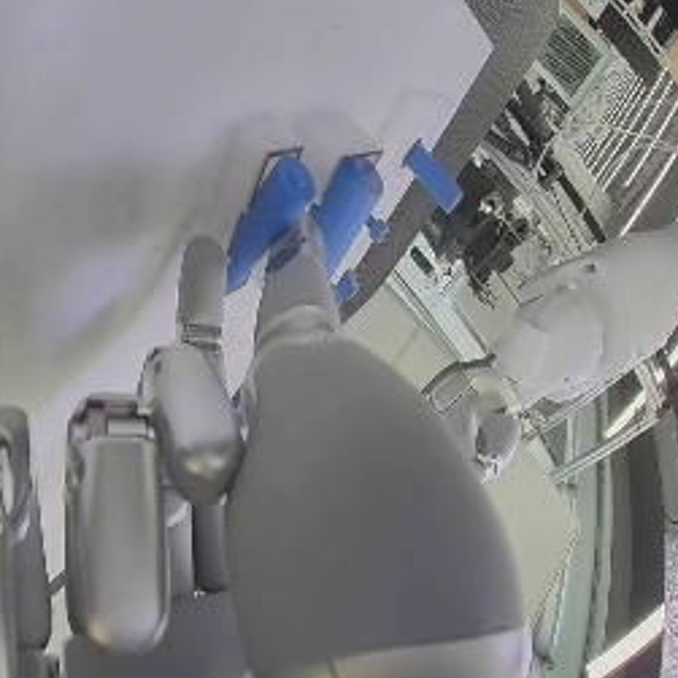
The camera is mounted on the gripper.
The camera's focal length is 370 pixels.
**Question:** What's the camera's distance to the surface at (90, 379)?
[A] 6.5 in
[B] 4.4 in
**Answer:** [B]

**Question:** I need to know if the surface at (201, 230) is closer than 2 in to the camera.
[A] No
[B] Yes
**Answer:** [A]

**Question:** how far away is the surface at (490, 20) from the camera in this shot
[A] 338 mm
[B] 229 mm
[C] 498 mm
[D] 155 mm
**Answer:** [B]

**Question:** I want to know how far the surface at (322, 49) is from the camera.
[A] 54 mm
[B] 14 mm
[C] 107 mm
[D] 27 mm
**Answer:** [C]

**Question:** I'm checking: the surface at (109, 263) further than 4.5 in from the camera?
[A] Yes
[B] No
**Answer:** [B]

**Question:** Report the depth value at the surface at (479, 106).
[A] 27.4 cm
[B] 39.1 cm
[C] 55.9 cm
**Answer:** [B]

